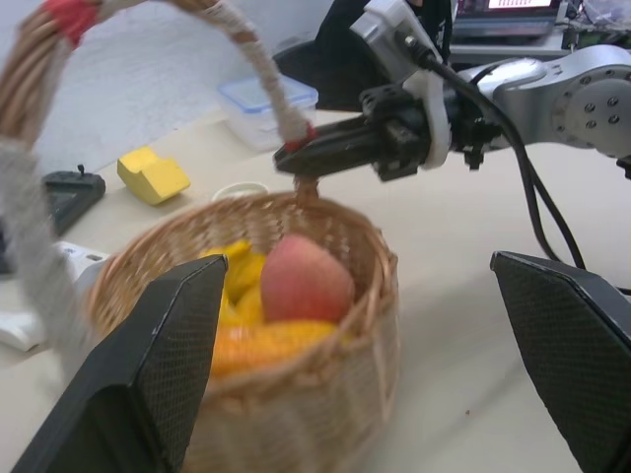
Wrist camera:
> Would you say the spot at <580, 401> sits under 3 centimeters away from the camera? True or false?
false
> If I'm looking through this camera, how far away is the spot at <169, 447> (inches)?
2.6 inches
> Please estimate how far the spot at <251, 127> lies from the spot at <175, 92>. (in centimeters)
19.7 centimeters
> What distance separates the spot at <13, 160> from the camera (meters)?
0.140 meters
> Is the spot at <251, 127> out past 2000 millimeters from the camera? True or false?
false
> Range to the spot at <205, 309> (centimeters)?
8.6 centimeters
